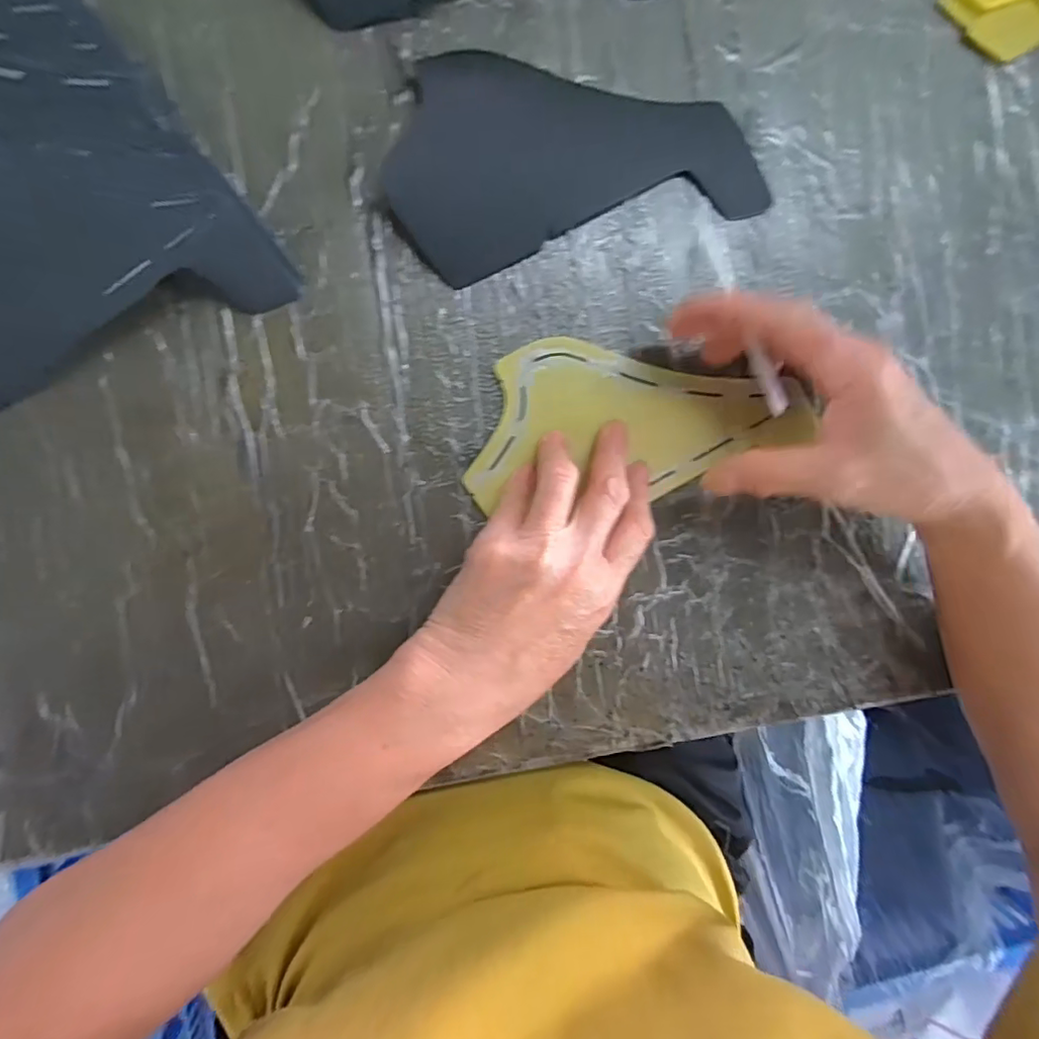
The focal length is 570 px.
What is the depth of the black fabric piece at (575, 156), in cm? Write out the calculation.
Opposite edges: (384, 203), (733, 117)
Actual size across the view ≈ 18.5 cm
Size in pixels = √((733 − 384)² + (203 − 117)²) = 359 px
Distance = focal length × actual size ÷ size in pixels = 570 × 18.5 ÷ 359 = 29.4 cm
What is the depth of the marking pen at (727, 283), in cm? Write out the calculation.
Opposite edges: (700, 215), (781, 414)
Actual size across the view ≈ 10.0 cm
Size in pixels = √((781 − 700)² + (414 − 215)²) = 215 px
Distance = focal length × actual size ÷ size in pixels = 570 × 10.0 ÷ 215 = 26.5 cm
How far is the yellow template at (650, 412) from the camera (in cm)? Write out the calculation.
Opposite edges: (470, 463), (814, 432)
Actual size across the view ≈ 18.3 cm
Size in pixels = √((814 − 470)² + (463 − 432)²) = 345 px
Distance = focal length × actual size ÷ size in pixels = 570 × 18.3 ÷ 345 = 30.2 cm
